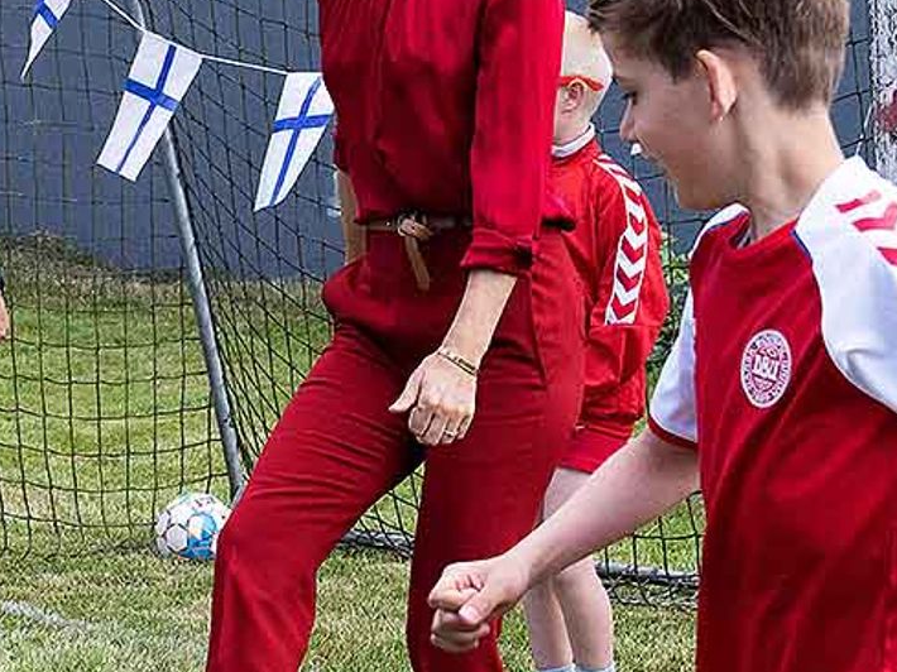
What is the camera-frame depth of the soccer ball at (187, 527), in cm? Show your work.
Edges: (153, 526), (224, 526)
Real size across the line of sight ≈ 22.7 cm
Size in pixels = 224 − 153 = 71 px
Focal length ≈ 2330 px
Distance = focal length × real size / size in pixels = 2330 × 22.7 / 71 = 744.9 cm
